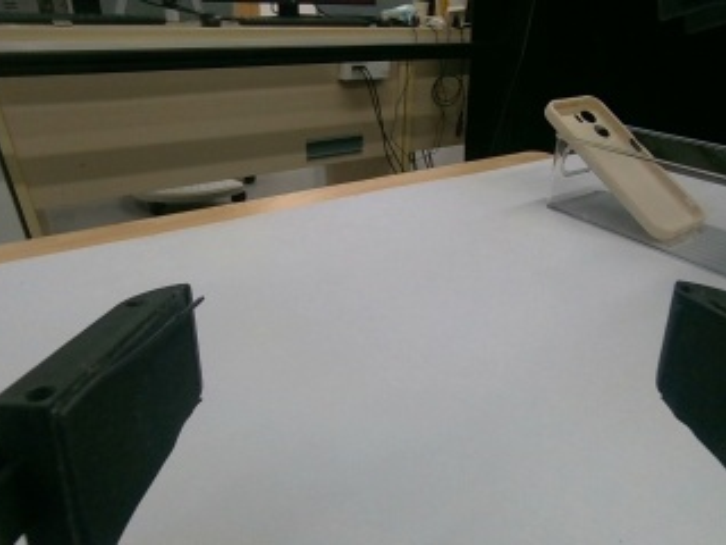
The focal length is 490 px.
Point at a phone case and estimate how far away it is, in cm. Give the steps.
Position in the image: (649, 194)
Edge pixels: (563, 100), (686, 233)
Size in the image = √((686 − 563)² + (233 − 100)²) = 181 px
Real size ≈ 17.0 cm
Distance = focal length × real size / size in the image = 490 × 17.0 / 181 = 46.0 cm
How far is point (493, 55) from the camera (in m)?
1.489
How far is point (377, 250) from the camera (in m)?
0.400
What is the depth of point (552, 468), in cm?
21.0
